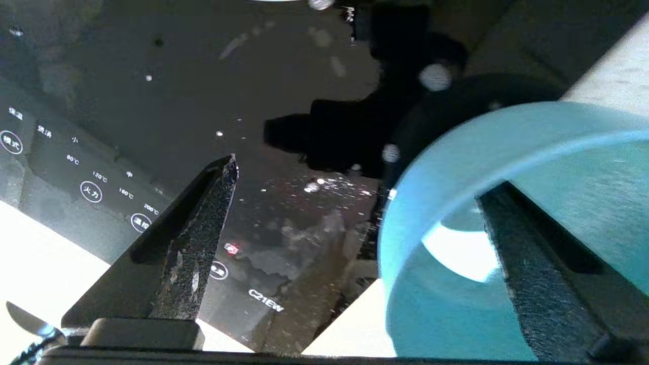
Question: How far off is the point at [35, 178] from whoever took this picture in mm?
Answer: 162 mm.

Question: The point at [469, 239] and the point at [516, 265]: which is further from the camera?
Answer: The point at [469, 239].

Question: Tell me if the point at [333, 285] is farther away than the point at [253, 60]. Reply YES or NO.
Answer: YES.

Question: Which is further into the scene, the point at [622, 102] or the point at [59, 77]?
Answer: The point at [59, 77].

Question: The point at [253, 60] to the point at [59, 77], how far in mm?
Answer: 87 mm.

